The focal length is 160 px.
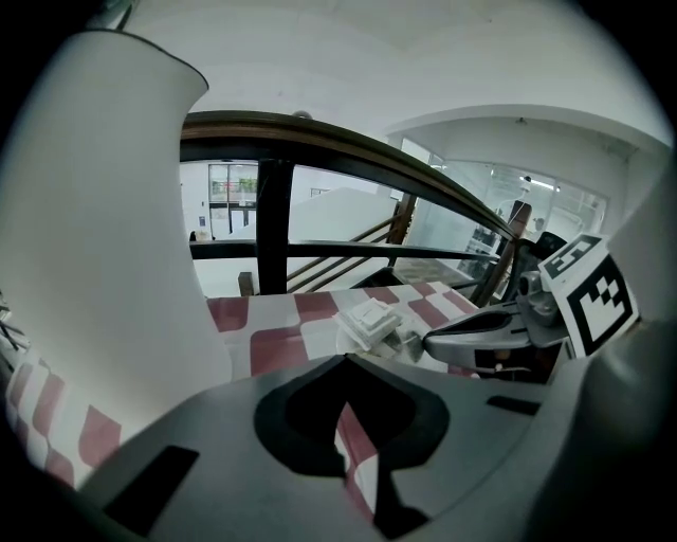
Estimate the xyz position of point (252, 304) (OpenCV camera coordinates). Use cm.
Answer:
(-13.6, 4.6, 22.4)

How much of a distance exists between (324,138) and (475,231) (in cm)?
384.6

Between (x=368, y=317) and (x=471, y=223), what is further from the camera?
(x=471, y=223)

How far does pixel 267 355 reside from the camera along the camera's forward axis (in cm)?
16.0

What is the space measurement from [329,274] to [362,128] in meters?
3.02

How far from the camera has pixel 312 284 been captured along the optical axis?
6.840 feet

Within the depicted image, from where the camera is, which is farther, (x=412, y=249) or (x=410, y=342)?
(x=412, y=249)

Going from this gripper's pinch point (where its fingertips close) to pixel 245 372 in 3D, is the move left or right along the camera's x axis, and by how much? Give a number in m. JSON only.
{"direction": "left", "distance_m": 0.106}

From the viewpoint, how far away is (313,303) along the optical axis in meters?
0.26

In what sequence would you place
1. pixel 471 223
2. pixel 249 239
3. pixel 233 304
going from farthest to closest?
pixel 471 223, pixel 249 239, pixel 233 304

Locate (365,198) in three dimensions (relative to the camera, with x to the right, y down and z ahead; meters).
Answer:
(0.314, -0.968, 1.911)

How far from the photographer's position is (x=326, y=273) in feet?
6.92

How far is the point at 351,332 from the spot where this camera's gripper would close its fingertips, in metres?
0.08

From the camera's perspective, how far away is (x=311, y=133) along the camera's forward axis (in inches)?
8.08

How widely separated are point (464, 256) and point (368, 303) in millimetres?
673

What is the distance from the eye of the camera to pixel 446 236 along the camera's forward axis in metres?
3.22

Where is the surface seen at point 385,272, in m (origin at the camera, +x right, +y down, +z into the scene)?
(0.654, -0.025, 2.284)

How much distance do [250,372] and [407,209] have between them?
227.2 cm

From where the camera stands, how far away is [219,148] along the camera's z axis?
169mm

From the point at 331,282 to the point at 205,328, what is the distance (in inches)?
80.31

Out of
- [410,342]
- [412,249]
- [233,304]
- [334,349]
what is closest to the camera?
[410,342]

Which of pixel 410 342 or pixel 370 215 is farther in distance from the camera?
pixel 370 215

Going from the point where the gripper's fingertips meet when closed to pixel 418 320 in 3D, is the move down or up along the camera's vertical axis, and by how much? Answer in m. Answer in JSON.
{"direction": "down", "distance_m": 0.029}

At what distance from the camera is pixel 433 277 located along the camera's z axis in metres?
2.53

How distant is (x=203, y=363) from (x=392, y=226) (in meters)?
2.34

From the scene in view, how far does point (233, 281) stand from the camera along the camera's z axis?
5.540 ft

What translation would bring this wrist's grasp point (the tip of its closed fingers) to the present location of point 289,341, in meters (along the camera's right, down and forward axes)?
(-0.071, 0.029, 0.073)
